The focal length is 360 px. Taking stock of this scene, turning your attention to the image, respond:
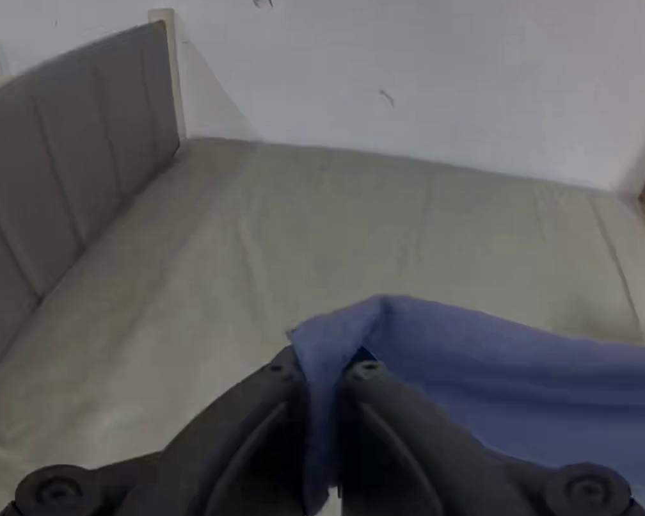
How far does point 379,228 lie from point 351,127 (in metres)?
0.363

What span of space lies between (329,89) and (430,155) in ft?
1.105

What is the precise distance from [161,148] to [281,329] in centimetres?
61.6

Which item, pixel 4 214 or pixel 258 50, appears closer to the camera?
pixel 4 214

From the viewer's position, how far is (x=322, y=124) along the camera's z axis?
94.7 cm

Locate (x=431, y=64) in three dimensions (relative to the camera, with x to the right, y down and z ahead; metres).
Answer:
(0.276, -0.472, 0.789)

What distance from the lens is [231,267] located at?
0.635 metres

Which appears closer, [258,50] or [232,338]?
[232,338]

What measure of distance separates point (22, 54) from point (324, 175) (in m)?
1.213

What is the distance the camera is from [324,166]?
908mm

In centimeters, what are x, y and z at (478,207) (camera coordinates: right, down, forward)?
(37.1, -11.2, 80.8)

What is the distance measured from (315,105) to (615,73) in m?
0.859

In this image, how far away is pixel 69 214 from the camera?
574mm

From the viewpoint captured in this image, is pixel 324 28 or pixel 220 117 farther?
pixel 220 117

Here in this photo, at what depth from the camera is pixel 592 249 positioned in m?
0.711

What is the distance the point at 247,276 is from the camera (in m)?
0.621

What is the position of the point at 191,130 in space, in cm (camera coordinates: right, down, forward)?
(-40.2, -37.9, 101.3)

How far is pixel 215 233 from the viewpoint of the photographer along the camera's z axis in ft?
2.296

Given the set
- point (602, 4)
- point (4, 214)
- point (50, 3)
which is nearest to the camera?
point (4, 214)

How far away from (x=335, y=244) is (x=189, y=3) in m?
0.736

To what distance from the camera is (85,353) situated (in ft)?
1.576

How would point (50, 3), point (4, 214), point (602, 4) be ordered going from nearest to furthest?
point (4, 214)
point (602, 4)
point (50, 3)

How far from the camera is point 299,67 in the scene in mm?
845
